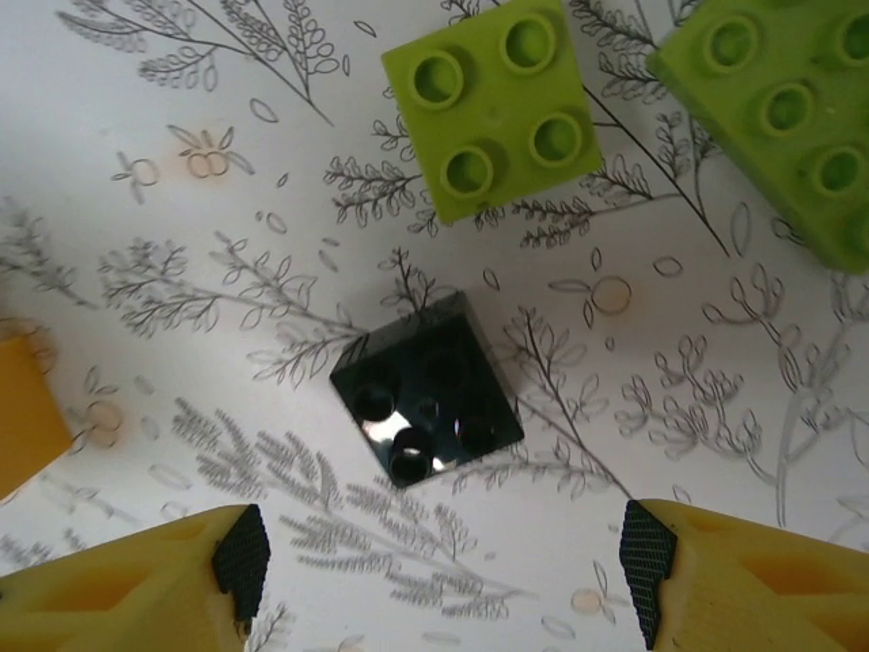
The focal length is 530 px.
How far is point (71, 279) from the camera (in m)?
0.125
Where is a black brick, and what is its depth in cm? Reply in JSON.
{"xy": [425, 390], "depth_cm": 10.9}
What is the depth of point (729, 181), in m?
0.113
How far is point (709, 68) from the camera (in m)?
0.095
